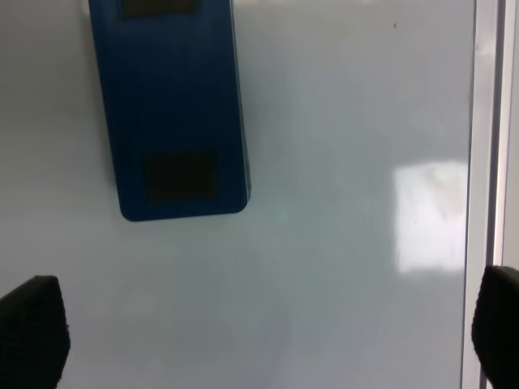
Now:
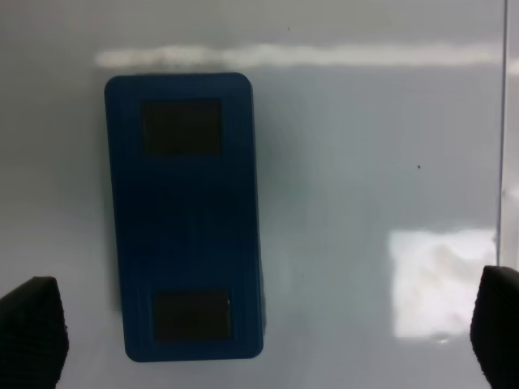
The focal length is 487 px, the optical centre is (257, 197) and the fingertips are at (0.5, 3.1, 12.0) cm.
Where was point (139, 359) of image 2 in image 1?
[134, 218]
